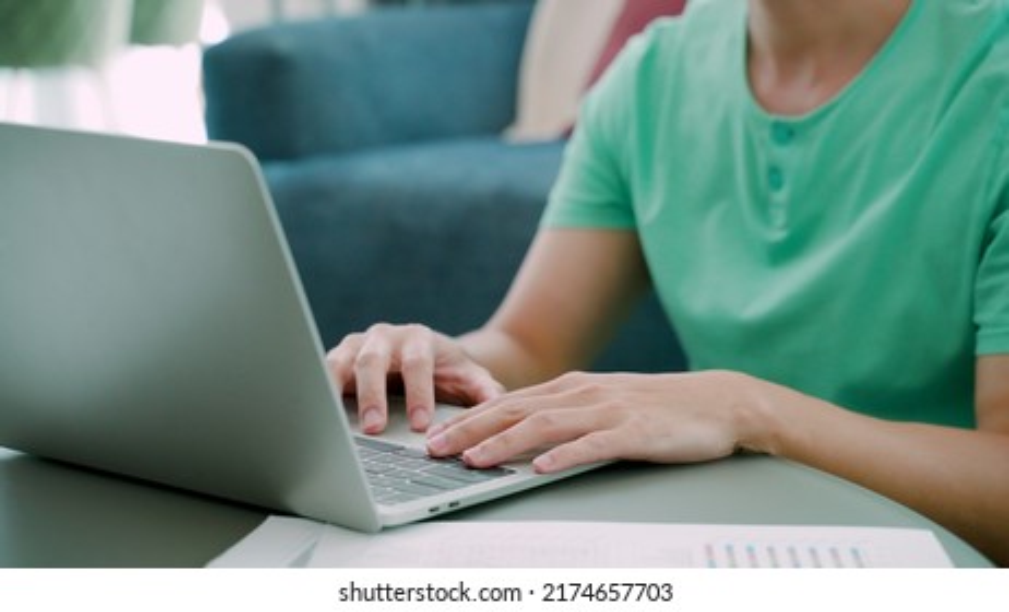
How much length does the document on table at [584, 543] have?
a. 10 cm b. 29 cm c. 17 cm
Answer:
b.
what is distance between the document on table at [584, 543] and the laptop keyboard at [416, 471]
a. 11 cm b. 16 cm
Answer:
a.
